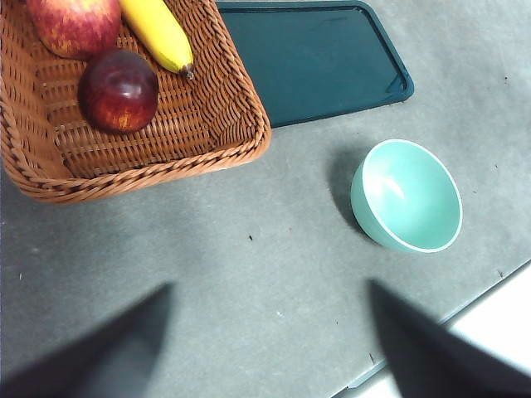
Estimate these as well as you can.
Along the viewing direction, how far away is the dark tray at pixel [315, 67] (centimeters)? 46.4cm
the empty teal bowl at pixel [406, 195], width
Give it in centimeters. 12.0cm
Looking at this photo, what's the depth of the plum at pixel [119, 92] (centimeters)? 28.1cm
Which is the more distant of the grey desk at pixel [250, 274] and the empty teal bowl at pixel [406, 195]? the empty teal bowl
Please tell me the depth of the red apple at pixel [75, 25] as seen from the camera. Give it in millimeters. 290mm
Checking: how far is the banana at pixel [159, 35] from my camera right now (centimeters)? 33.5cm
